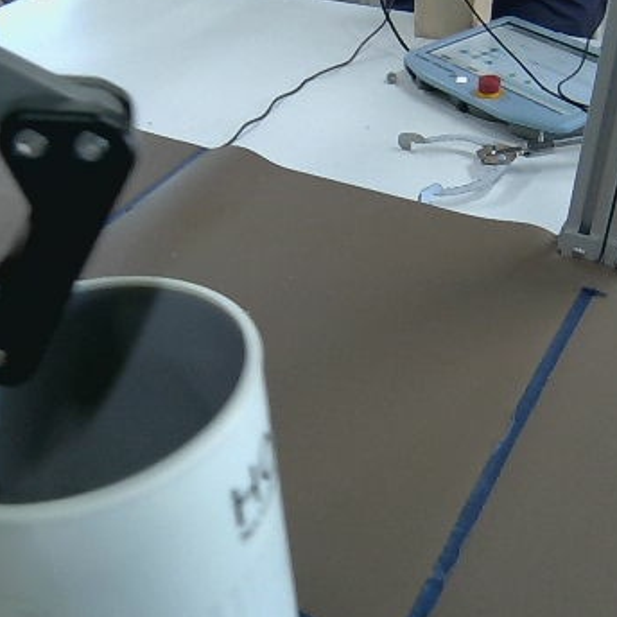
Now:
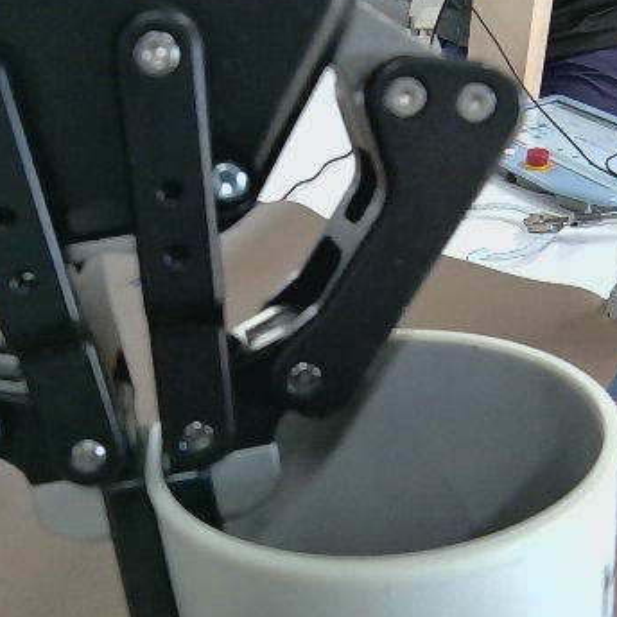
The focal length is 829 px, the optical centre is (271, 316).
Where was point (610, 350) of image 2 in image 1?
[562, 288]
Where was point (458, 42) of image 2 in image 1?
out of view
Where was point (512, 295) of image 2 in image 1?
[462, 234]
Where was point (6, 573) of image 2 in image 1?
out of view
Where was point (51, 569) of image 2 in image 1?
hidden
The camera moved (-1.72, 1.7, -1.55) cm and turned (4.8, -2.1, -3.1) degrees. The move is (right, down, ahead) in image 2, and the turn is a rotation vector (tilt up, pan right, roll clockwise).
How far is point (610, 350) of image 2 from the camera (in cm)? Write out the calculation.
Match in image 1: (562, 288)
Lens distortion: small
With the camera's turn undone = (562, 288) rotated by (-4.8, 2.1, 3.1) degrees = (596, 374)
Parallax in y = 374 - 350 = 24 px
Pixels from centre = 374 - 316 = 58 px
Depth = (focal length × move down - pixels from centre × move ahead) / parallax = (829 × 1.7 - 58 × (-1.55)) / 24 = (1409.3 - (-89.9)) / 24 = 1499.2 / 24 = 62.5 cm
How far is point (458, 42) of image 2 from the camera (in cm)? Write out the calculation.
Match in image 1: out of view, so can't triangulate
Estimated depth ≈ 147.1 cm
